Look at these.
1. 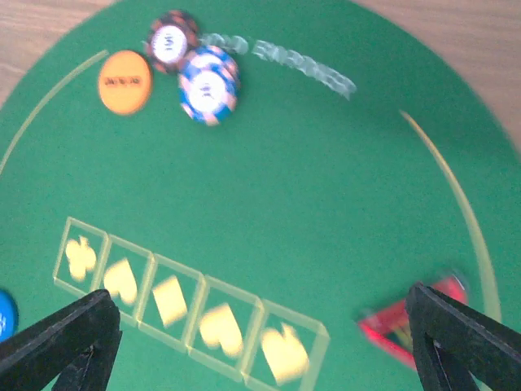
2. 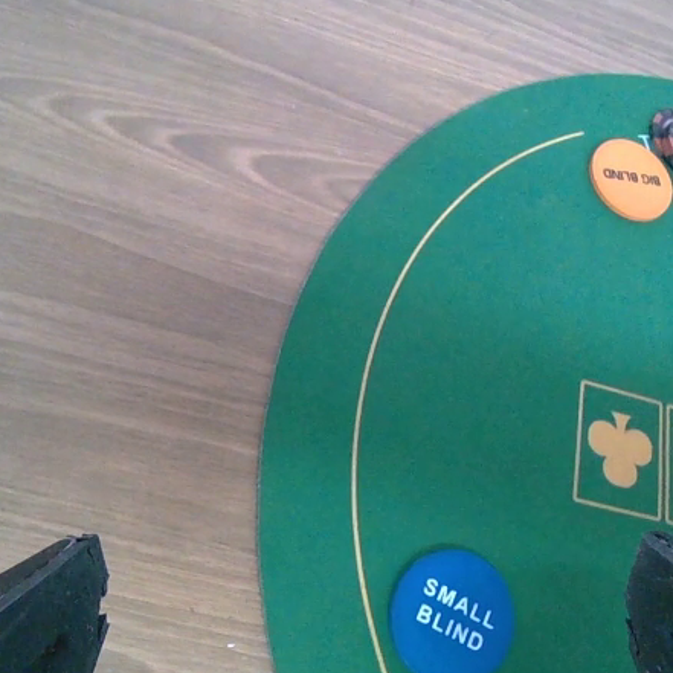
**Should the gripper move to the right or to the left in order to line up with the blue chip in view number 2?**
Right

